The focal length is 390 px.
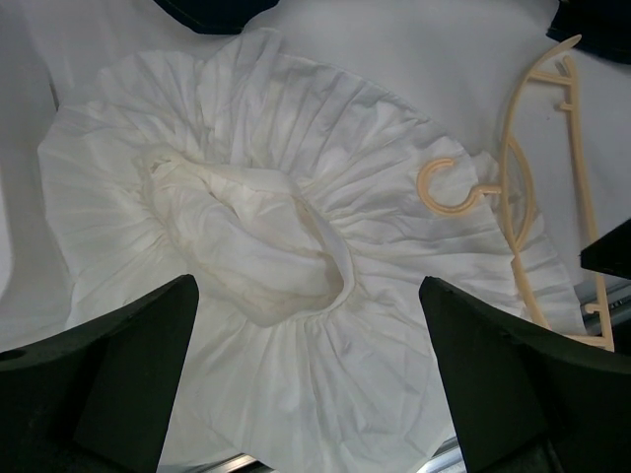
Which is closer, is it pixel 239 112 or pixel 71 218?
pixel 71 218

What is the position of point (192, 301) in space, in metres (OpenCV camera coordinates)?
(-0.047, 0.023, 0.146)

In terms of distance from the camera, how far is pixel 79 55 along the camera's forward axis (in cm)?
44.1

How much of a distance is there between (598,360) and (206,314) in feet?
1.088

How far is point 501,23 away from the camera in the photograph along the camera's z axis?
19.11 inches

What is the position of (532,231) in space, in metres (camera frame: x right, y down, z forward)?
(0.235, -0.010, 0.416)

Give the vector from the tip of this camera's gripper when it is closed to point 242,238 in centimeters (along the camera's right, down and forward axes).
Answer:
(-6.4, -2.0, 18.7)

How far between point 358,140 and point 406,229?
0.113 meters

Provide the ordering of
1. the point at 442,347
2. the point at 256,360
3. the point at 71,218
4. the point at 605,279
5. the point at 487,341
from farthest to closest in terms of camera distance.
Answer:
the point at 605,279 → the point at 256,360 → the point at 71,218 → the point at 442,347 → the point at 487,341

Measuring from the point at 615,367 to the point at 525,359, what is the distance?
0.052 ft

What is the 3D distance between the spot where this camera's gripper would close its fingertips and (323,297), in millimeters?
199

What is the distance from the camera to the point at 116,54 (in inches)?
17.47

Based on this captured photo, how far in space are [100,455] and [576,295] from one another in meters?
0.470

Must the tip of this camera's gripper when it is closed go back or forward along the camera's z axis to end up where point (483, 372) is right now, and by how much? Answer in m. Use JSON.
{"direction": "back", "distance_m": 0.050}

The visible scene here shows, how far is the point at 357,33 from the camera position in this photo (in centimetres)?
46.9

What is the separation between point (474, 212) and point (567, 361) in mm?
351

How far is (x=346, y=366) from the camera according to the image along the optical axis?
339mm

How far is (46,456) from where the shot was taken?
2.73 inches

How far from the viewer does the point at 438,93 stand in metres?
0.455

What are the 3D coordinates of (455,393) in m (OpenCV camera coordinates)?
(0.043, 0.048, 0.118)

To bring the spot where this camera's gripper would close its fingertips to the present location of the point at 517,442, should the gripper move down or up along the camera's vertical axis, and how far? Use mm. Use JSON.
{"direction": "down", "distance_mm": 25}

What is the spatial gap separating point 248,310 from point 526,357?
287 mm

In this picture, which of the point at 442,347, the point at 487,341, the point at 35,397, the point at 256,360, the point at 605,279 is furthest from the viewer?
the point at 605,279

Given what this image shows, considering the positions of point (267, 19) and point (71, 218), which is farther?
point (267, 19)

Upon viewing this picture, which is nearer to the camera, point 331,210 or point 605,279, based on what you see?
point 331,210

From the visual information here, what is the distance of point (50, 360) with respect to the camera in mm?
71

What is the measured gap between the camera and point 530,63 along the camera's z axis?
474 millimetres
